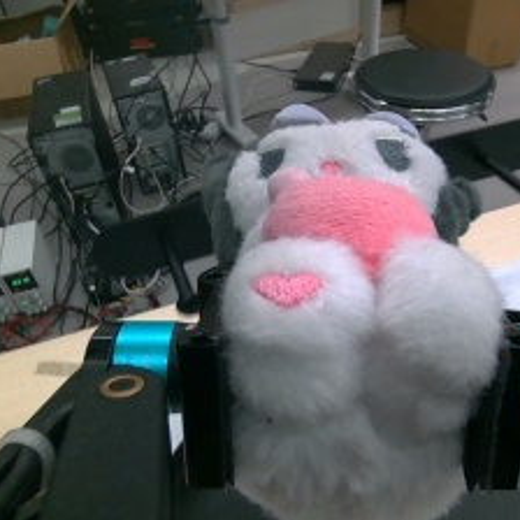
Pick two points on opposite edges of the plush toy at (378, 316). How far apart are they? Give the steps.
Real size ≈ 4.0 cm
Edge pixels: (226, 333), (501, 304)
Apparent size = √((501 - 226)² + (333 - 304)²) = 277 px
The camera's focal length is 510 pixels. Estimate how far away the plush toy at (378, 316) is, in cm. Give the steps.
Depth = focal length · real size / apparent size = 510 · 4.0 / 277 = 7.4 cm
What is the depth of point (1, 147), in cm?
200.0
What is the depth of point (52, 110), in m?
1.364
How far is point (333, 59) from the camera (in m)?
2.280
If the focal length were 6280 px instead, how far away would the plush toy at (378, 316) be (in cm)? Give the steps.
Depth = focal length · real size / apparent size = 6280 · 4.0 / 277 = 90.7 cm
